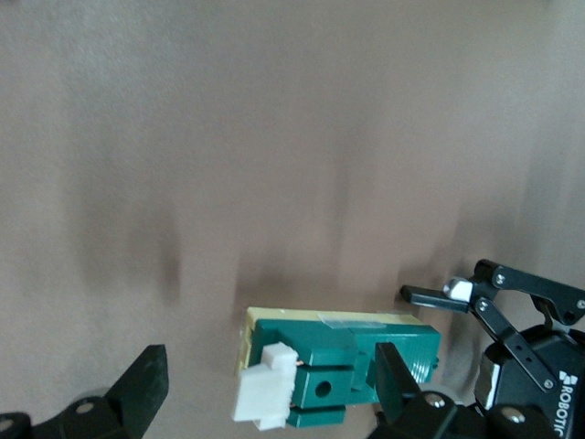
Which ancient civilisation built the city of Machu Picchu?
The Inca
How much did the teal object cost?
I can't tell its price from a photo.
Find the depth of the surface at (472,23).
about 0.228 m
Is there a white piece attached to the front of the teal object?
Yes, there is a white piece on its front.
Which is closer to the camera if you compare the surface at (539,159) and the surface at (34,58)?
the surface at (34,58)
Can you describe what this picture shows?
A black robotic gripper is positioned around a teal block-like object with a white piece on it, against a plain greyish surface.
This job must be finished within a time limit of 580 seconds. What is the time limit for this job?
580 seconds
